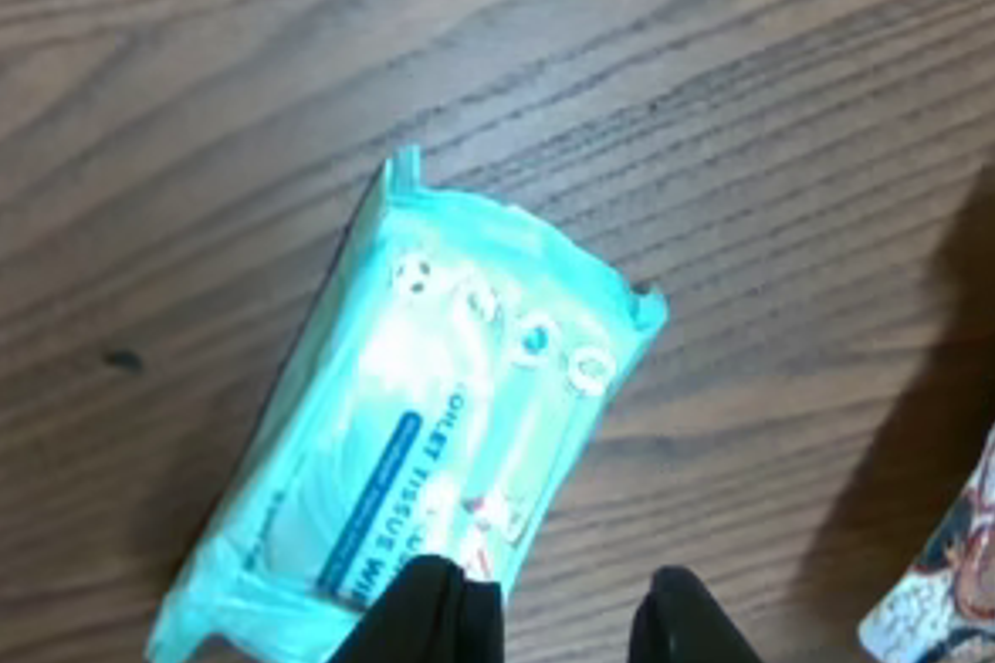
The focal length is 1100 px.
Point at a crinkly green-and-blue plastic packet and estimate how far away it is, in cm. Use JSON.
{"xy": [475, 333], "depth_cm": 25.1}
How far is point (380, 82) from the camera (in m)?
0.272
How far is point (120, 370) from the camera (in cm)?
25.7
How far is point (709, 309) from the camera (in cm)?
28.5
